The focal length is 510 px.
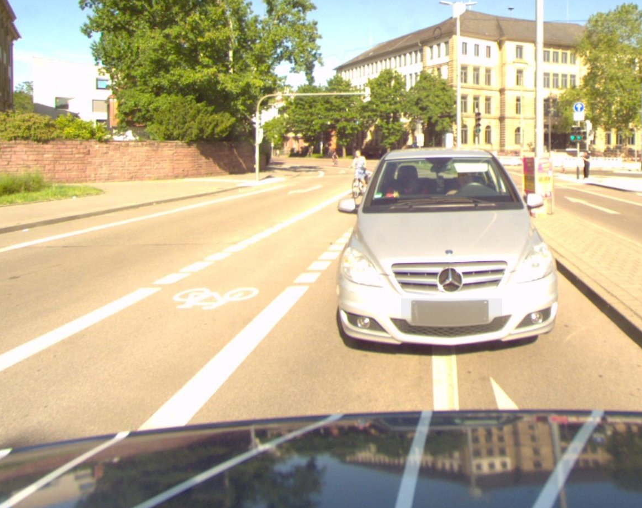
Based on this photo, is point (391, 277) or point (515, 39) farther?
point (515, 39)

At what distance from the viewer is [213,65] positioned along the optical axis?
109ft

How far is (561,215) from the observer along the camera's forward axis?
11602 mm

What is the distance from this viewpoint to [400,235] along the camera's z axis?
4.16m

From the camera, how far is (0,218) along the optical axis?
15.1 metres

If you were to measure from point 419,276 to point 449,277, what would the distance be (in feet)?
0.75

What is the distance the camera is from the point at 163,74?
3307 cm

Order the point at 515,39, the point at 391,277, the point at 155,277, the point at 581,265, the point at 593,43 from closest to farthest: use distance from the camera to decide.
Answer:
the point at 391,277 → the point at 581,265 → the point at 155,277 → the point at 593,43 → the point at 515,39

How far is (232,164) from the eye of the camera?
37387mm

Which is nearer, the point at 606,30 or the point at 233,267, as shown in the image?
the point at 233,267

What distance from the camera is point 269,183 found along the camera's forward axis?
100ft

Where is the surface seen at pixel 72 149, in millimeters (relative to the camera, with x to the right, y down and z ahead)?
(-11859, -5400, 27687)

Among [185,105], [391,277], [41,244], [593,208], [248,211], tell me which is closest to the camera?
[391,277]

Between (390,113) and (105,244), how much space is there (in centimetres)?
6890

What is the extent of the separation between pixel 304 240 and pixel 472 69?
70188mm

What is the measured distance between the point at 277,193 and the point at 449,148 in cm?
4727

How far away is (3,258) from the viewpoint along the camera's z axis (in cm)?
1048

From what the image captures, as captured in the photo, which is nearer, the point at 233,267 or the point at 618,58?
the point at 233,267

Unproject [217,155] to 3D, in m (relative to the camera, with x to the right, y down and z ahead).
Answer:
(-6.53, -6.75, 35.56)

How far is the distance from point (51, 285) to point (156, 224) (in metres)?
6.19

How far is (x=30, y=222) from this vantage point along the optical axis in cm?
1450

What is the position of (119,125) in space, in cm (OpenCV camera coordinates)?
(-2170, -1468, 6069)

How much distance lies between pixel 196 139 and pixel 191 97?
2.65 metres
